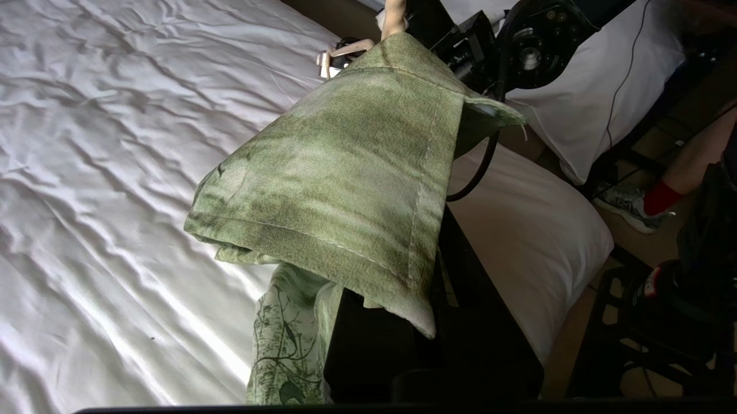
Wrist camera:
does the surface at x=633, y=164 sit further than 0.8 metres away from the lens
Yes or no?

Yes.

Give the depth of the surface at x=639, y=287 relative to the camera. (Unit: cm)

48.1 centimetres.

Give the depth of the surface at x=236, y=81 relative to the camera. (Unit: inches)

24.2 inches.

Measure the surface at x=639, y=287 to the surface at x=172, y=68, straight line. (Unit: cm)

76.3 centimetres.

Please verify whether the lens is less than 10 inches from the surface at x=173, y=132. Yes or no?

No.

